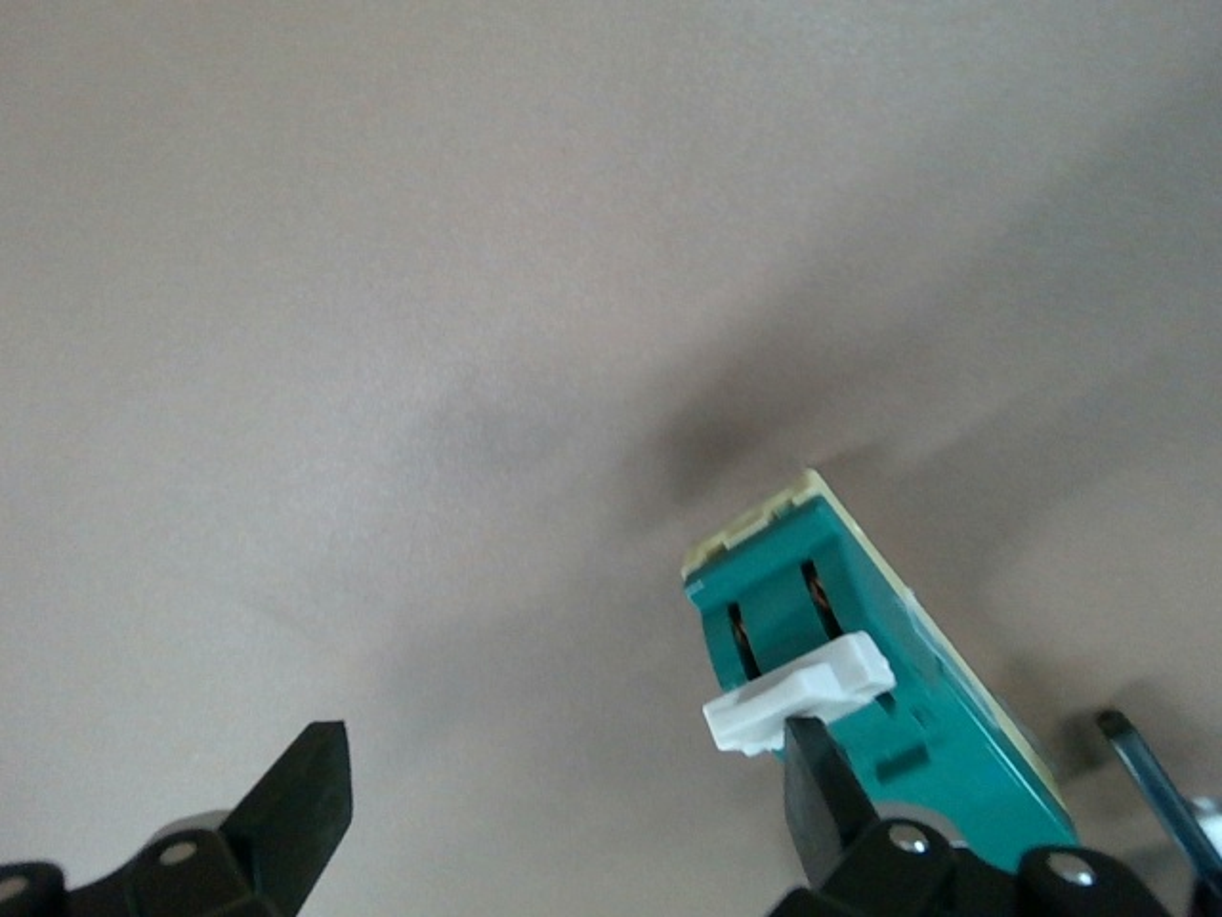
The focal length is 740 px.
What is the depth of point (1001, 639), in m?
0.205
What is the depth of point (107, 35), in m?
0.197
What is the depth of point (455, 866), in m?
0.278
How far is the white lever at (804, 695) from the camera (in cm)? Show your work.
Actual size: about 4.1 cm
Edges: (715, 740), (882, 656)
Size in the image = sqrt((882 - 715)^2 + (740 - 656)^2) = 187 px
Depth = focal length * actual size / size in the image = 740 * 4.1 / 187 = 16.2 cm
